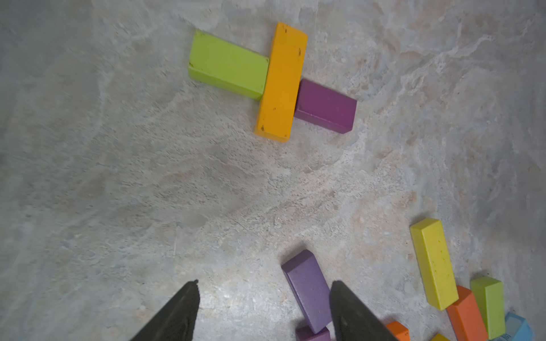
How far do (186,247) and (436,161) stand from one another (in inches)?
10.93

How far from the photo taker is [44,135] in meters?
0.130

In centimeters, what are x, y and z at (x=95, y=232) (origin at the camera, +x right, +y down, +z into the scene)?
(-12.1, 3.5, 13.6)

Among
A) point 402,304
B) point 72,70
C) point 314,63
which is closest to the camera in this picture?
point 72,70

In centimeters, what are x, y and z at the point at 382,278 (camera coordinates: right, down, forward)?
(12.2, 9.7, 19.9)

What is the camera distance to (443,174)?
22.3cm

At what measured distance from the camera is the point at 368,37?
20.0 centimetres

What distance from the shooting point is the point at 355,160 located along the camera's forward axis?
0.193 meters

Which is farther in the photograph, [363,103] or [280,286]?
[363,103]

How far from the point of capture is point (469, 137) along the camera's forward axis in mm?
235

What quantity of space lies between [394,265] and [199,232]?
20.2 cm

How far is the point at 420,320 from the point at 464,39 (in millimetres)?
319

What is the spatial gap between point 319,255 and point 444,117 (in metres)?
0.216

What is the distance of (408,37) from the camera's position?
214 mm

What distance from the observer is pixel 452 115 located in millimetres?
228

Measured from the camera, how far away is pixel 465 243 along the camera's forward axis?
0.231 meters

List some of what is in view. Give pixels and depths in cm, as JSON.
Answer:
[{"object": "loose purple block", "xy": [307, 289], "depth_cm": 16.2}, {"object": "long orange-yellow block", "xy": [281, 82], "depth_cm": 16.0}, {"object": "lime green block", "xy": [227, 68], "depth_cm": 14.9}]

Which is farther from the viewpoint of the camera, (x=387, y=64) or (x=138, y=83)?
(x=387, y=64)
